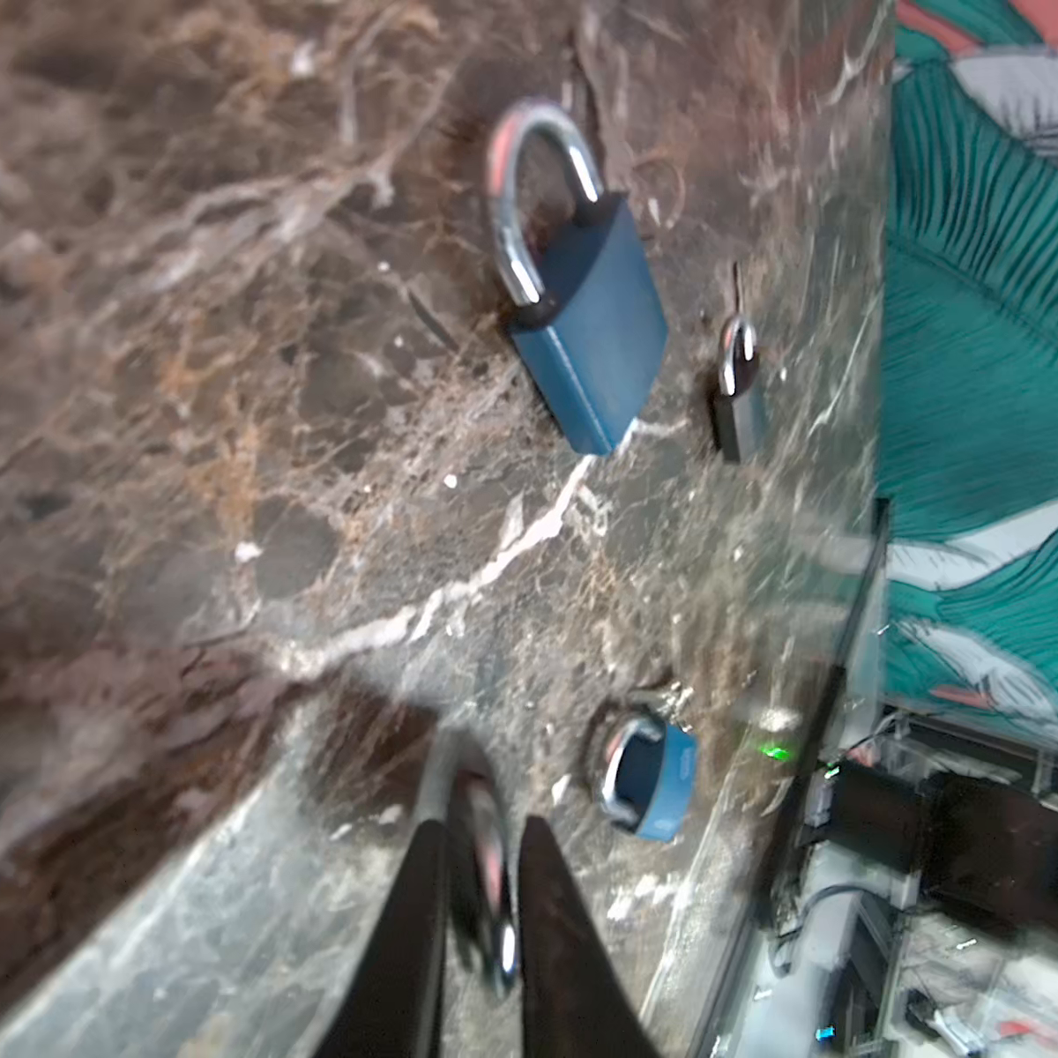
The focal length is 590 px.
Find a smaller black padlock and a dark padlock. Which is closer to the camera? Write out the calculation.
Smaller black padlock: pixel (736, 406), depth ≈ 22.0 cm
Dark padlock: pixel (590, 332), depth ≈ 13.1 cm
Depths: 13.1 < 22.0
Closer: dark padlock
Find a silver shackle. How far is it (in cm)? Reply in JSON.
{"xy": [536, 115], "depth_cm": 11.7}
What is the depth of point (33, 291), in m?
0.070
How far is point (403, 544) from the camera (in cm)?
11.8
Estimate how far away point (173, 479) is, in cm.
8.4
